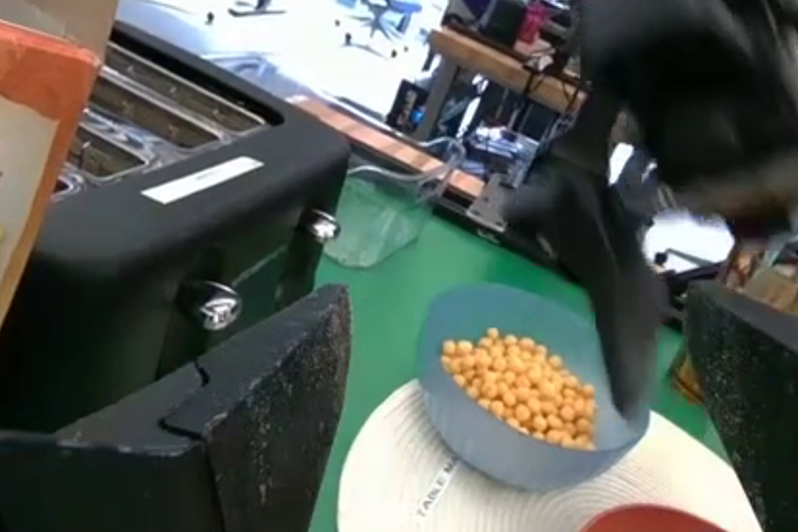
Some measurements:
### Gripper-to-blue bowl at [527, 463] alignment offset, please. In cm, please. Round it. Count left and up as positive.
-3, -23

### Along the tool's pointing axis, how far past the tip is the blue bowl (cm)? Round it.
21

